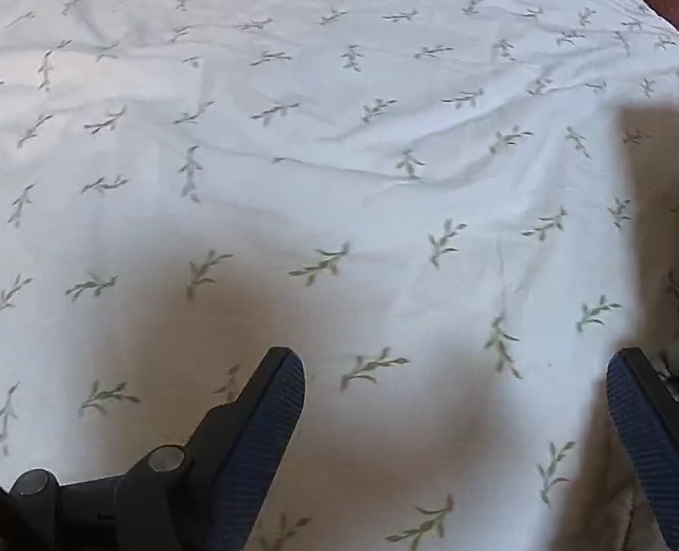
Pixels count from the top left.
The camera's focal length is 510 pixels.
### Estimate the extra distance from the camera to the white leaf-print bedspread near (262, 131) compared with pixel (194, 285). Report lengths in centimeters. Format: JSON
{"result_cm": 4.8}

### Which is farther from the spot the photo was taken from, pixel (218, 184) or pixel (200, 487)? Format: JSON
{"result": "pixel (218, 184)"}

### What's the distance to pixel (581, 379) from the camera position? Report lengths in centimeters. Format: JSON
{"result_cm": 18.1}

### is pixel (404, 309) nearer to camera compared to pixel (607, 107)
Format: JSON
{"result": true}

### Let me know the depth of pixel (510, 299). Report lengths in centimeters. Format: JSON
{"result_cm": 19.9}

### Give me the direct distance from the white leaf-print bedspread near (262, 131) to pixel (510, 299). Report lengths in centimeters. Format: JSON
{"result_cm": 14.4}

